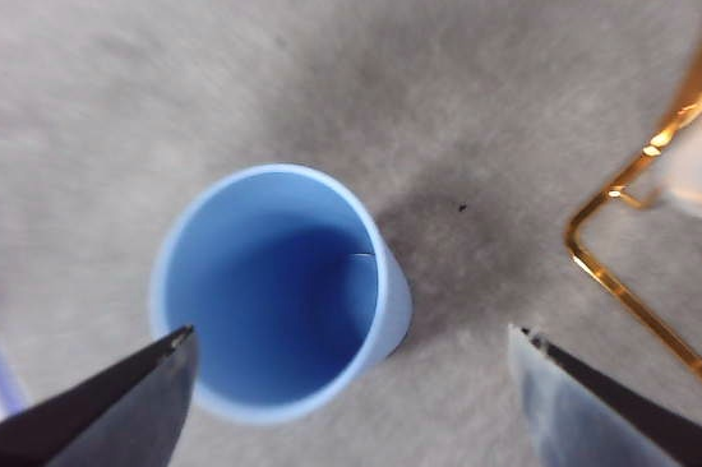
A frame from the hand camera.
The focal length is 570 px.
(1) Is the cup at <276, 263> to your left, gripper-wise?
Solution: yes
(2) If the end effector travels 6 cm straight along where it's pointed, does it stop short of the cup at <276, 263>?
Solution: yes
